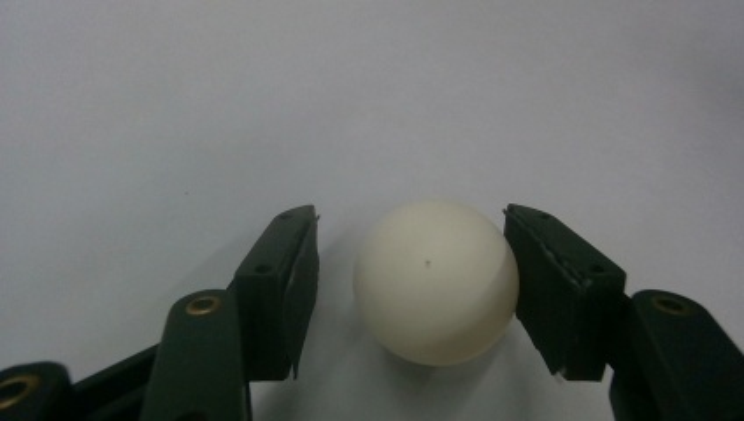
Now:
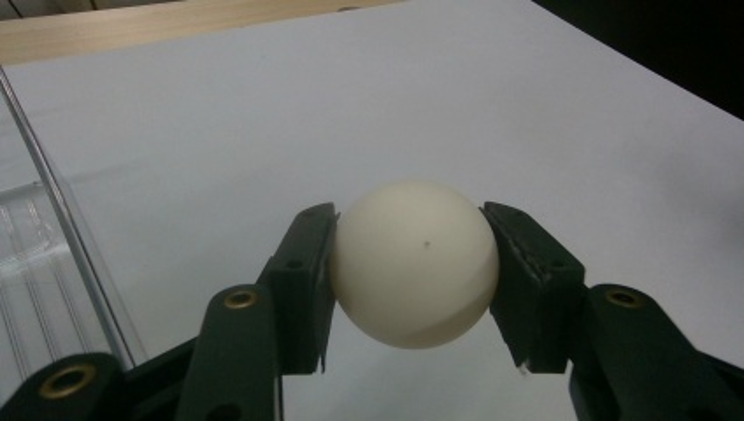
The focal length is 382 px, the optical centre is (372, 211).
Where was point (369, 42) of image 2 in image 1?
out of view
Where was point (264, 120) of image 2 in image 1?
out of view
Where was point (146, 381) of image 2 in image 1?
on the gripper
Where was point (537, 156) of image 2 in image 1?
[486, 62]
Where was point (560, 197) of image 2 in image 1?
[526, 120]
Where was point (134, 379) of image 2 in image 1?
on the gripper
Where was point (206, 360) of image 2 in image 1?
on the gripper
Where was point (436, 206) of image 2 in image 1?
moved
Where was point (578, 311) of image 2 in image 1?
on the gripper
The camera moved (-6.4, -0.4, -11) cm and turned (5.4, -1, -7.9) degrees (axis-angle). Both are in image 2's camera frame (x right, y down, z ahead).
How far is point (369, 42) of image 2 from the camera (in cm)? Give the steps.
In image 1: out of view, so can't triangulate
Depth ≈ 36.4 cm
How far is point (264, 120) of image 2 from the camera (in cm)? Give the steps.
In image 1: out of view, so can't triangulate
Depth ≈ 26.9 cm
